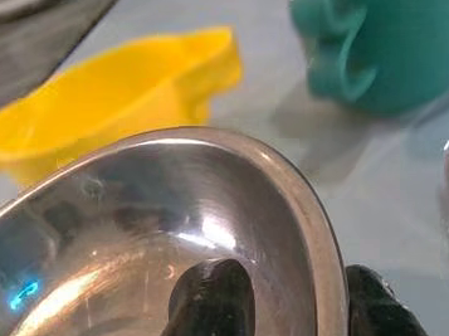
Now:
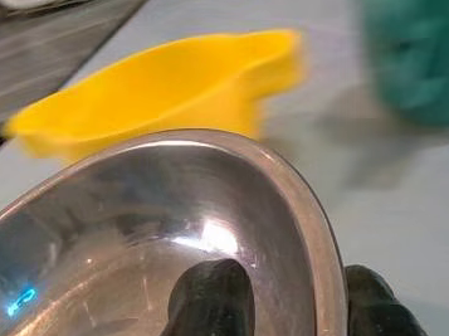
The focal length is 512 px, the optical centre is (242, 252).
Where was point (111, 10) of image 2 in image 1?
[86, 9]
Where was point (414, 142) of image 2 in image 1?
[361, 133]
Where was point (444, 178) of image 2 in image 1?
[387, 169]
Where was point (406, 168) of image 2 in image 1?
[352, 160]
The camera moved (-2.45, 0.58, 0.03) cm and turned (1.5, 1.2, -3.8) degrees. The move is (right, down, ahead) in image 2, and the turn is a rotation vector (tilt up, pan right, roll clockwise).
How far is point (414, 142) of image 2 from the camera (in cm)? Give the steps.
Match in image 1: (361, 133)
Lens distortion: small
With the camera's turn undone = (361, 133) rotated by (-1.5, -1.2, 3.8) degrees = (356, 155)
Disparity in x = 356 - 414 = -58 px
Pixels from centre = 356 - 242 = 114 px
Depth = (focal length × move right - pixels from centre × move ahead) / disparity = (512 × (-2.45) - 114 × 0.03) / (-58) = (-1254.4 - 3.42) / (-58) = -1257.82 / (-58) = 21.7 cm
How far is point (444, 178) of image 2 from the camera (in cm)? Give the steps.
Match in image 1: (387, 169)
Lens distortion: small
With the camera's turn undone = (387, 169) rotated by (-1.5, -1.2, 3.8) degrees = (380, 192)
Disparity in x = 380 - 444 = -64 px
Pixels from centre = 380 - 242 = 138 px
Depth = (focal length × move right - pixels from centre × move ahead) / disparity = (512 × (-2.45) - 138 × 0.03) / (-64) = (-1254.4 - 4.14) / (-64) = -1258.54 / (-64) = 19.7 cm
